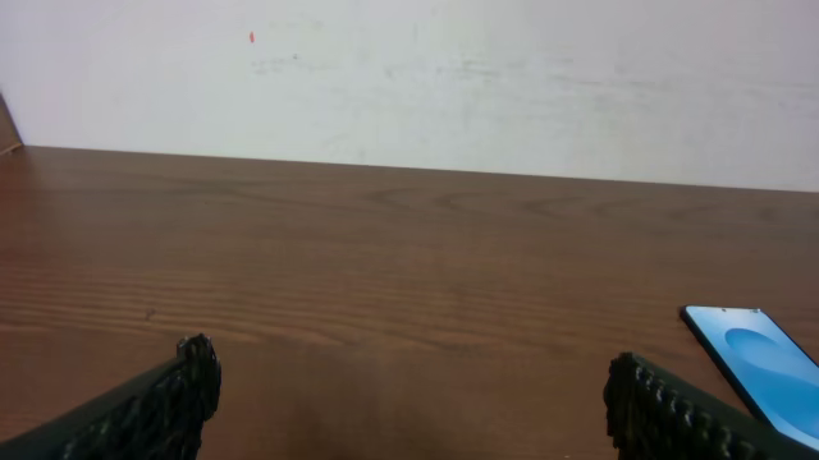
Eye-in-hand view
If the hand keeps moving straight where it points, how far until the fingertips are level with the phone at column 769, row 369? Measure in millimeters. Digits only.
164

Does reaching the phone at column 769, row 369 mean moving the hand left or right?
right

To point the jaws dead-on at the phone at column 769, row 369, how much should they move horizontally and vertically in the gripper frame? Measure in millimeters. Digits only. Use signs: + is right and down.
(272, 160)

